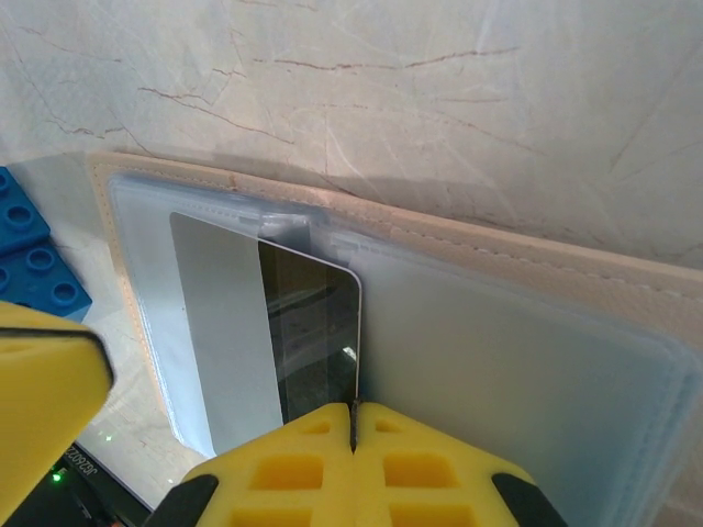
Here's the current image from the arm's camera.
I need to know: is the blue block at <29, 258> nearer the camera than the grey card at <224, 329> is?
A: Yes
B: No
B
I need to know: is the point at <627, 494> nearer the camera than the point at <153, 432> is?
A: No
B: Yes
B
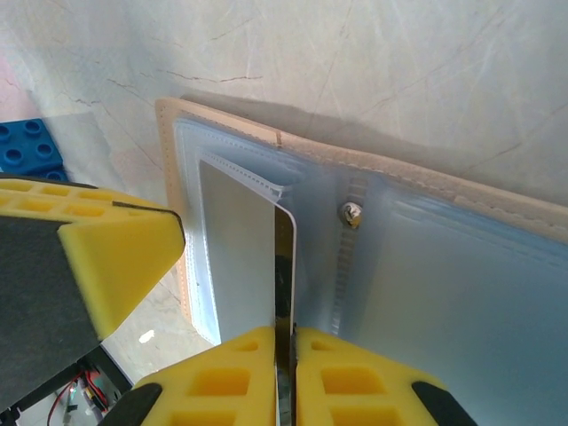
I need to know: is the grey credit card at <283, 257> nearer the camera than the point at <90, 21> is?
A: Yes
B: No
A
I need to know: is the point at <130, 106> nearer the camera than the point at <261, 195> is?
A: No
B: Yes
A
